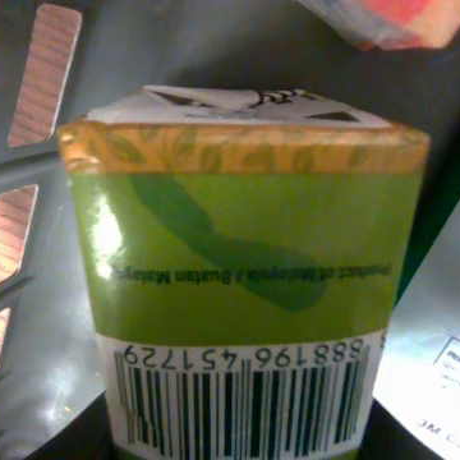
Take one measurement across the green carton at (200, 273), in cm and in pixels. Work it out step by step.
Physical size ≈ 4.1 cm
Edge pixels: (86, 273), (399, 273)
Apparent size = 399 - 86 = 313 px
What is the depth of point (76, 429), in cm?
6.1
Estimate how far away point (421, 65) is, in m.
0.08
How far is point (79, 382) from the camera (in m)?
0.13
